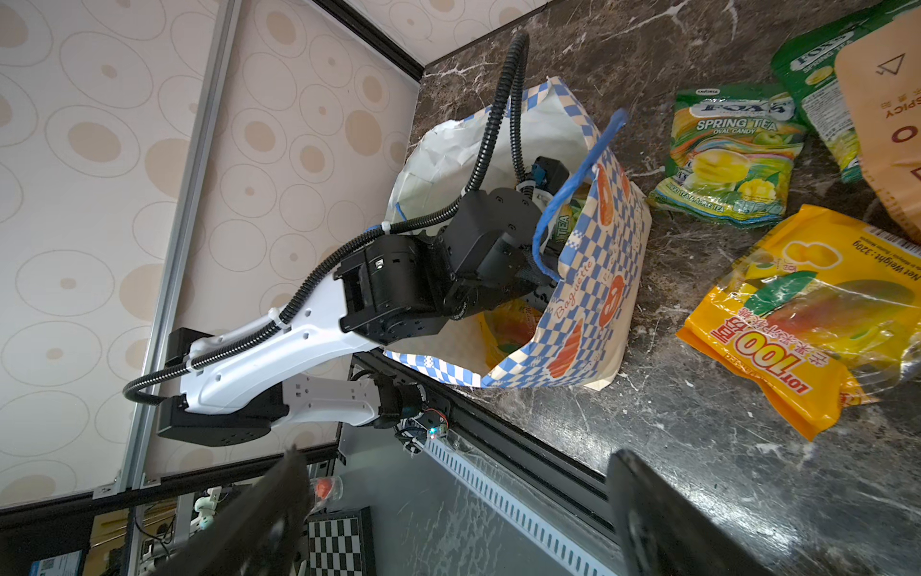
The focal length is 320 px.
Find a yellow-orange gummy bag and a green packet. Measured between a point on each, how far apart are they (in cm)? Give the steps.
Yellow-orange gummy bag: pixel (810, 317), depth: about 28.1 cm
Green packet: pixel (737, 128), depth: about 34.8 cm
Gap in the image plane: about 18.4 cm
Depth gap = 34.8 - 28.1 = 6.7 cm
Distance = sqrt(gap in the image plane^2 + depth gap^2) = sqrt(18.4^2 + 6.7^2) = 19.6 cm
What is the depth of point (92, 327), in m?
0.558
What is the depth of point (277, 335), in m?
0.281
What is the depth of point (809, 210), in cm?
28.6
